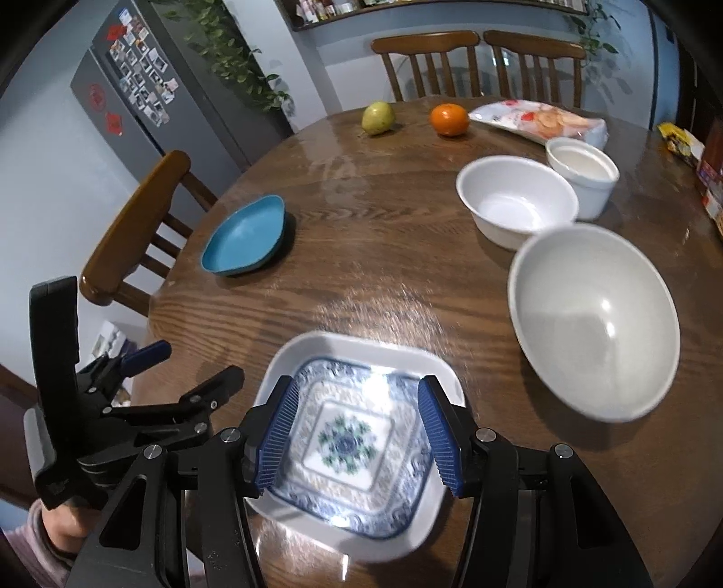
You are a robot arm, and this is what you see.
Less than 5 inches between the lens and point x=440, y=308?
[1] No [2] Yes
1
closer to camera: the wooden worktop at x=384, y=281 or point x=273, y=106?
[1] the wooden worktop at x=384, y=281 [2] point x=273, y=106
1
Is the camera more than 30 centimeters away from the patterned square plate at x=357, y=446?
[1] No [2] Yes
1
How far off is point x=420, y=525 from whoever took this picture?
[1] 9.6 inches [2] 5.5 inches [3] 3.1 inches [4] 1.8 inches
2
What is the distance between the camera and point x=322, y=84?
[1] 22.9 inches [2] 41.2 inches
2
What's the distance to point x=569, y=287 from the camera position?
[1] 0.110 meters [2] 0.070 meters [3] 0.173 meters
3
